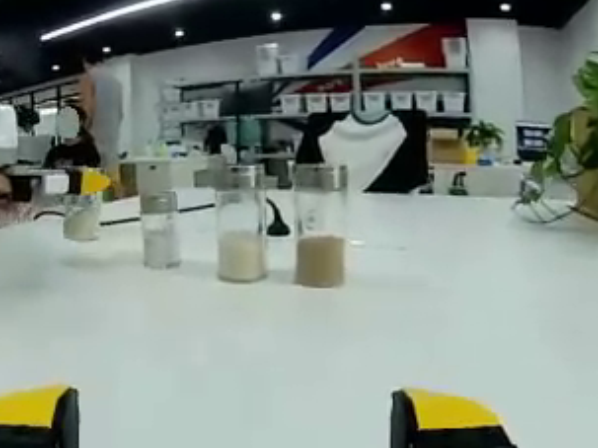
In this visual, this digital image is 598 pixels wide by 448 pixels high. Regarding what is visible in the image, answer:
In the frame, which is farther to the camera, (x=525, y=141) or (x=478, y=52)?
(x=478, y=52)

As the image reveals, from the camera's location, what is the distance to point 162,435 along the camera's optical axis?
0.621ft

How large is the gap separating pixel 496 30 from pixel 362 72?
6.096 ft

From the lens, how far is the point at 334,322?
340 millimetres

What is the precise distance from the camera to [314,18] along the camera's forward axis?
5163mm

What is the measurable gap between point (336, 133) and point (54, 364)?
1.234 meters

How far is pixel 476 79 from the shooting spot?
4509 millimetres

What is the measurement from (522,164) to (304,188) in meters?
2.874

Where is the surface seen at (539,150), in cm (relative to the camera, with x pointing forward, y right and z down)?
(278.6, 186.9, -52.6)

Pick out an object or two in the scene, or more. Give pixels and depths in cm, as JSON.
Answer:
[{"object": "bottle", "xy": [83, 216], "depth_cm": 44.1}]

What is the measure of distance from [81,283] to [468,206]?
33.70 inches

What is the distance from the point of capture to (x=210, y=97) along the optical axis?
5.491 meters

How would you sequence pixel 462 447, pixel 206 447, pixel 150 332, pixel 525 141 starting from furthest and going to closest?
pixel 525 141 > pixel 150 332 > pixel 206 447 > pixel 462 447

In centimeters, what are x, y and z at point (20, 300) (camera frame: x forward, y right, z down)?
(34.4, -27.3, 8.1)

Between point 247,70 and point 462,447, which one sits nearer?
point 462,447

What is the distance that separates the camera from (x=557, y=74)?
422.8cm

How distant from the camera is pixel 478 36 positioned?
175.05 inches

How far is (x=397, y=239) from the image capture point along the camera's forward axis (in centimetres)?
62.8
